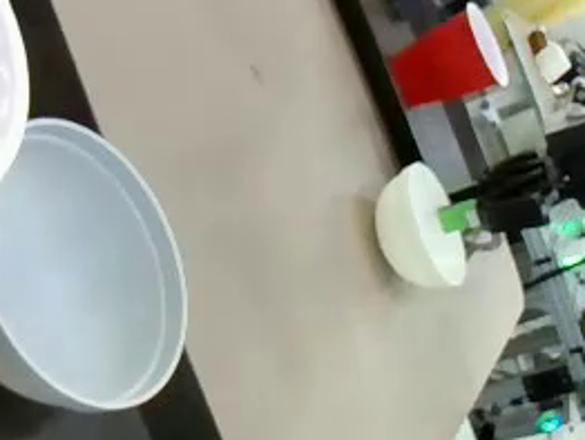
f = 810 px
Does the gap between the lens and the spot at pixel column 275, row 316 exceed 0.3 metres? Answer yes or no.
Yes

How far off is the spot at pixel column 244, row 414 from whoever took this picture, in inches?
17 inches

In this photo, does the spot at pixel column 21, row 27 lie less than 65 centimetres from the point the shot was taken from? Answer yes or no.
Yes

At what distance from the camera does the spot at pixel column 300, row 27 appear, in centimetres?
72 centimetres

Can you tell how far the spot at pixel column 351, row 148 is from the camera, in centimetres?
72 centimetres

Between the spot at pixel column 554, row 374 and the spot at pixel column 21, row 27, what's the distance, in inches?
103 inches

